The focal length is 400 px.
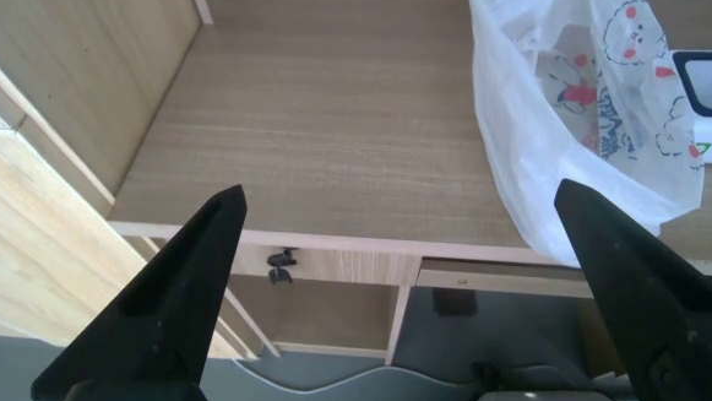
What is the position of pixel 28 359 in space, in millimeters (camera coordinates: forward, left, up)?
(995, 809, -394)

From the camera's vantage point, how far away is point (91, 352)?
0.072 metres

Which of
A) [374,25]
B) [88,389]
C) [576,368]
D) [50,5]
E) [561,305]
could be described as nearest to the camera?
[88,389]

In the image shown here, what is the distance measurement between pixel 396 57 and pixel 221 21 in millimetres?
245

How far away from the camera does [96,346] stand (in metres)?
0.073

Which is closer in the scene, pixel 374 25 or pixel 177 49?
pixel 177 49

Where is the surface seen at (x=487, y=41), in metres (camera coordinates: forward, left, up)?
(0.377, -0.118, 0.145)

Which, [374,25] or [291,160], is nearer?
[291,160]

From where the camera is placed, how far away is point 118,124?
40.4cm

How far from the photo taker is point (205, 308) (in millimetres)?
98

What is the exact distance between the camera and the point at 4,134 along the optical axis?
0.307 meters

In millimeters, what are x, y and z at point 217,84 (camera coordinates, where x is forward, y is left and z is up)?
(491, 167, 137)

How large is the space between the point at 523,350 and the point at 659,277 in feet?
3.289

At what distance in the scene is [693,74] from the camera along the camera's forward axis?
16.34 inches

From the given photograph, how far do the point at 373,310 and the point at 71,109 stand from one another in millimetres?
708

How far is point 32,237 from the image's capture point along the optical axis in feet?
1.478

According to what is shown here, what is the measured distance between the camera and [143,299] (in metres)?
0.085

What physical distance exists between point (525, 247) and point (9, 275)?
66.2 cm

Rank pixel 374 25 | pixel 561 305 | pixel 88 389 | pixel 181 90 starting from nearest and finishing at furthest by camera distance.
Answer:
pixel 88 389 < pixel 181 90 < pixel 374 25 < pixel 561 305

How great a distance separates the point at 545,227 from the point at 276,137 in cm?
27.9

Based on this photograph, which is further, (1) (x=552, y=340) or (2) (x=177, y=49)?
(1) (x=552, y=340)

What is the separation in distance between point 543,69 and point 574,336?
2.458 feet

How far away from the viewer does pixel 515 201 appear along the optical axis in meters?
0.358
